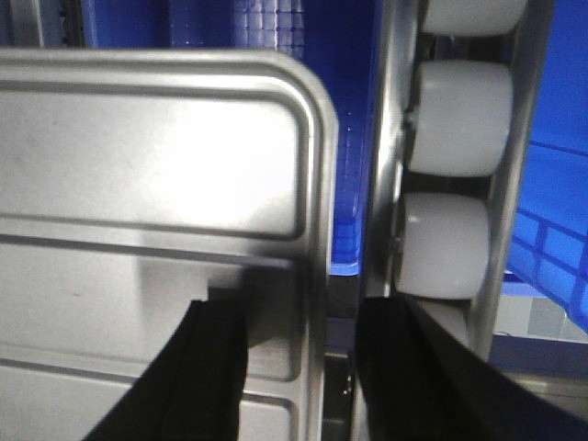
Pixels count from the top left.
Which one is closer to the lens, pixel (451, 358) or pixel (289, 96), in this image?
pixel (451, 358)

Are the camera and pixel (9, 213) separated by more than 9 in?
no

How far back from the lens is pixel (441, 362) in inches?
~3.1 in

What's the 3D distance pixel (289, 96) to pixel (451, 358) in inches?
~2.5 in

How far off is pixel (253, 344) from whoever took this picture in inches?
~5.0 in

